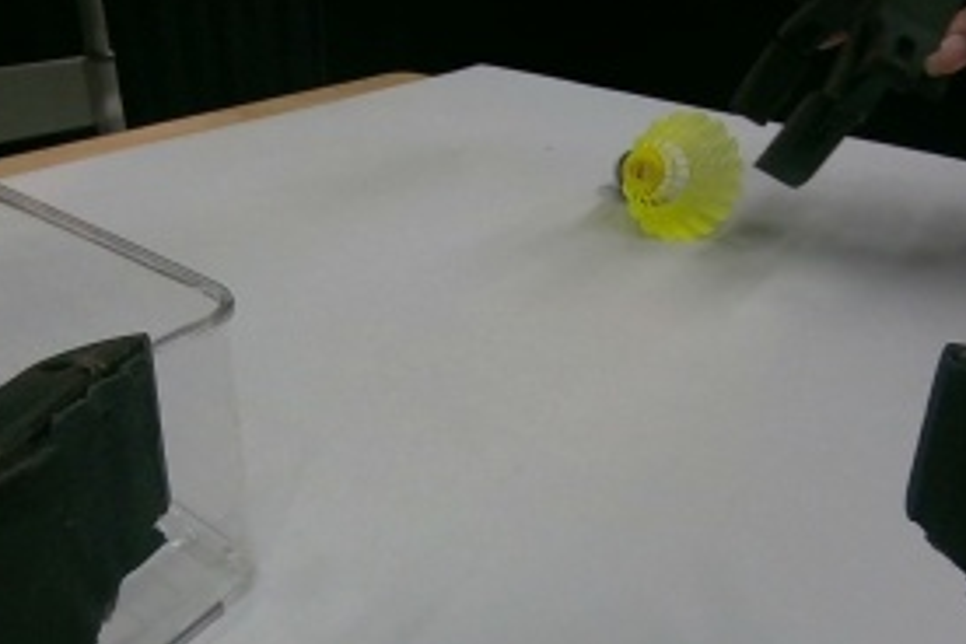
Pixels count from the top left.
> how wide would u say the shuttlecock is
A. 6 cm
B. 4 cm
A
